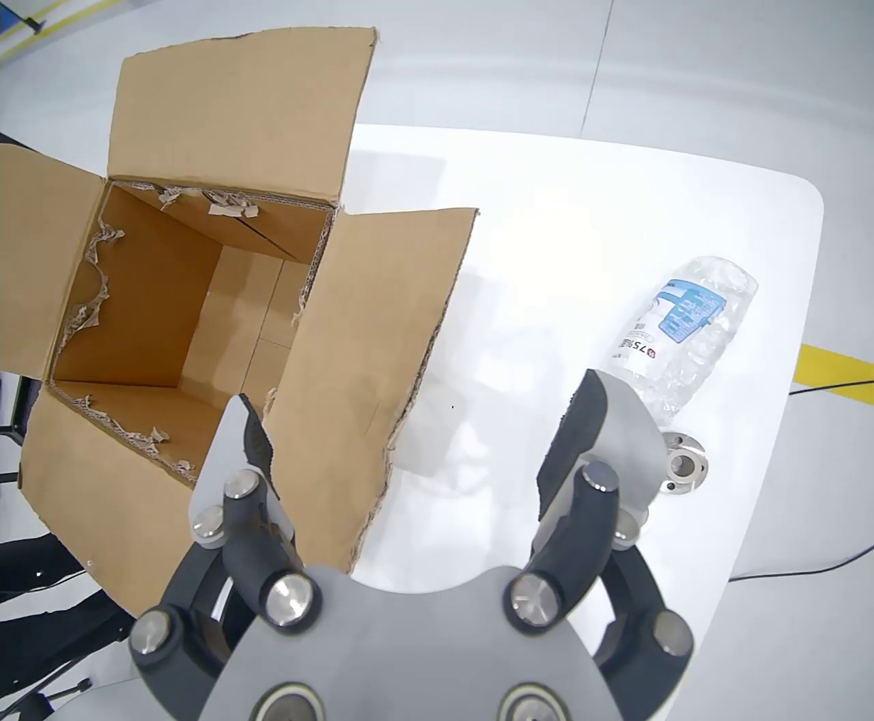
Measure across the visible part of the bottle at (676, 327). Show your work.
Physical size ~ 7.5 cm
Edge pixels: (647, 303), (716, 360)
Apparent size = sqrt((716 - 647)**2 + (360 - 303)**2) = 89 px
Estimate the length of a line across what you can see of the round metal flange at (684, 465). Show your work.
Physical size ~ 5.4 cm
Edge pixels: (683, 493), (686, 434)
Apparent size = sqrt((686 - 683)**2 + (493 - 434)**2) = 59 px
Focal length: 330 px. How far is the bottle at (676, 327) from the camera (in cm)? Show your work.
Distance from the camera = focal length * physical size / apparent size = 330 * 7.5 / 89 = 27.8 cm
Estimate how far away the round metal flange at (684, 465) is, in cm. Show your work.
Distance from the camera = focal length * physical size / apparent size = 330 * 5.4 / 59 = 30.2 cm
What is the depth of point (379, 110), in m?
1.130
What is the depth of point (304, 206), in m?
0.251
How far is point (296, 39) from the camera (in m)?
0.228
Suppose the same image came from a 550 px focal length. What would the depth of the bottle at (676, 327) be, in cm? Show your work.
Distance from the camera = focal length * physical size / apparent size = 550 * 7.5 / 89 = 46.3 cm
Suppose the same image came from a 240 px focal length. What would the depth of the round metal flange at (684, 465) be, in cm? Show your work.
Distance from the camera = focal length * physical size / apparent size = 240 * 5.4 / 59 = 22.0 cm
